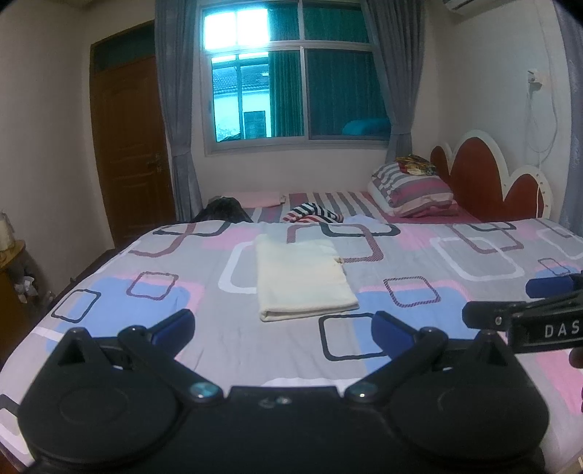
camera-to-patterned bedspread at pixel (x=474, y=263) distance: 59.1 centimetres
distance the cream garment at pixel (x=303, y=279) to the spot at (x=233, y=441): 48.6 centimetres
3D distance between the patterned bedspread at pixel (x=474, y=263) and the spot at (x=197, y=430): 75.7 centimetres
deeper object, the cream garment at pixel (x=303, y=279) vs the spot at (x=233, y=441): The cream garment at pixel (x=303, y=279)
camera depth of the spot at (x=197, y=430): 4.5 centimetres
